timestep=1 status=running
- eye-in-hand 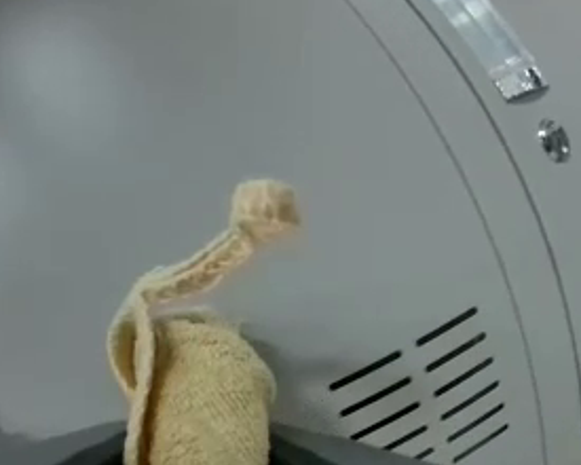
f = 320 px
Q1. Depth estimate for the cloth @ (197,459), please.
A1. 6.0 centimeters

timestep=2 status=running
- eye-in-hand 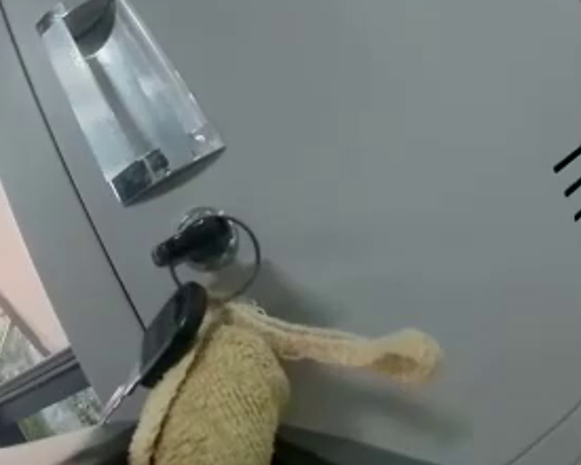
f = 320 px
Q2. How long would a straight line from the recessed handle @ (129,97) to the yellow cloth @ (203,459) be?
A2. 12.3 centimeters

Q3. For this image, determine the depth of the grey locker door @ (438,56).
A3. 12.6 centimeters

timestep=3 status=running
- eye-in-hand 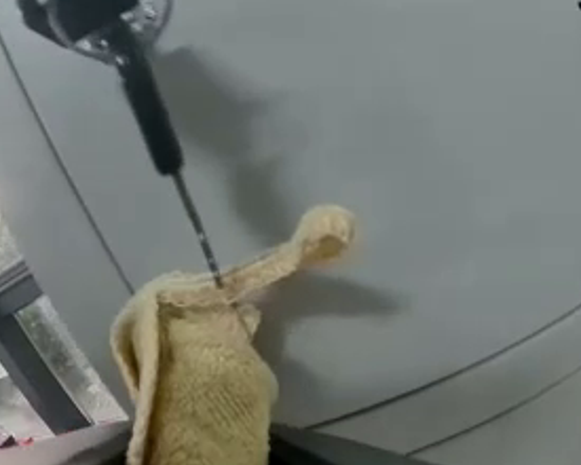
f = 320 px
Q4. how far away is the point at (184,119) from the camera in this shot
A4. 8.1 centimeters

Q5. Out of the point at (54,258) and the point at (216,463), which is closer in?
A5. the point at (216,463)

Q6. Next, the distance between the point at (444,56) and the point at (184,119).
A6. 7.4 centimeters

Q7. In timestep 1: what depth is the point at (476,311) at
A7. 12.2 centimeters

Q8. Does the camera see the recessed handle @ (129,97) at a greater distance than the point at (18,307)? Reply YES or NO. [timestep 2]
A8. NO

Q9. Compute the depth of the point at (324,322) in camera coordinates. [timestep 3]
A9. 9.7 centimeters

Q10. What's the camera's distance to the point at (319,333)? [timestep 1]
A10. 11.0 centimeters

